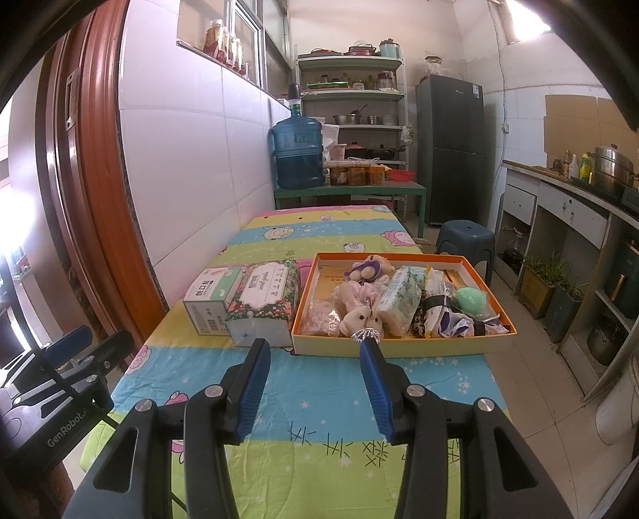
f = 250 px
Between the point at x=232, y=419 and the point at x=457, y=259, the one more in the foreground is the point at x=232, y=419.
Between the point at x=356, y=121 and the point at x=460, y=113, the one more in the foreground is the point at x=460, y=113.
Between the point at x=268, y=194 and the point at x=336, y=383, the one more in the foreground is the point at x=336, y=383.
From the point at x=457, y=259 to the point at x=232, y=419 it is 49.4 centimeters.
